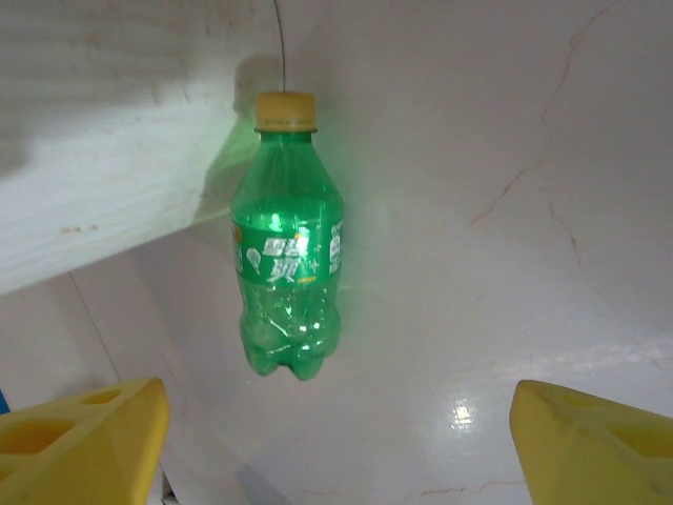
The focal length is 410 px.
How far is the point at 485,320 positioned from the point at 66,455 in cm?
18.3

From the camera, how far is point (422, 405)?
9.72 inches

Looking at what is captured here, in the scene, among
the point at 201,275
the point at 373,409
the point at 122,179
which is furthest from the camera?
the point at 201,275

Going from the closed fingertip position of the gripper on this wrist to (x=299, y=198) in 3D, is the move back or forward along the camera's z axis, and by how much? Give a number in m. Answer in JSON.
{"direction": "forward", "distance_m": 0.104}

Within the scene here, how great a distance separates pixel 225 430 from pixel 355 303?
0.272 meters

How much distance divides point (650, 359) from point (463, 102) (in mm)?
130

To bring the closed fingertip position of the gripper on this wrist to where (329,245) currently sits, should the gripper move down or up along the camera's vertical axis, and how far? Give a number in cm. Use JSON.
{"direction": "up", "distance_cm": 3.7}

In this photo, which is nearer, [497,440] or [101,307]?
[497,440]

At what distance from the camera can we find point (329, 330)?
9.39 inches

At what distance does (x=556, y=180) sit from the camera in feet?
0.543

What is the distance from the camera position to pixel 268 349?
23.5cm

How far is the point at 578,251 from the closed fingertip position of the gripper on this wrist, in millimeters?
128

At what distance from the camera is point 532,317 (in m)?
0.188

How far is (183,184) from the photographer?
222 millimetres

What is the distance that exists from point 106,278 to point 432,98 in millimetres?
503

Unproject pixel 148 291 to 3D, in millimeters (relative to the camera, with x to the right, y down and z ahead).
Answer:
(-208, 44, 461)

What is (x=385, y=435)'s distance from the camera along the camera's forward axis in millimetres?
277

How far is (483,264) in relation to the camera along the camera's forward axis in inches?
7.73

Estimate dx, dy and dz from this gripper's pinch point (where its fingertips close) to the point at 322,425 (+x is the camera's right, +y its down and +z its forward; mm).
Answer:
(-11, 101, 226)

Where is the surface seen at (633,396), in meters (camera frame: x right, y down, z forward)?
(0.125, 0.060, 0.171)

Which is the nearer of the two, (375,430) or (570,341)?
(570,341)

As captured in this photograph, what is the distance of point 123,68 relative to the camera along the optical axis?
167mm

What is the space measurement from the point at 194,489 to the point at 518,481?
0.500 metres

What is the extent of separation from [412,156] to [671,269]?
0.375 feet

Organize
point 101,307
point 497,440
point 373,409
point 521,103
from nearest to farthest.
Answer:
point 521,103
point 497,440
point 373,409
point 101,307

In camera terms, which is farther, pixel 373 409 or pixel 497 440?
pixel 373 409

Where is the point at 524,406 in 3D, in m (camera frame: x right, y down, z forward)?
(0.041, 0.033, 0.089)
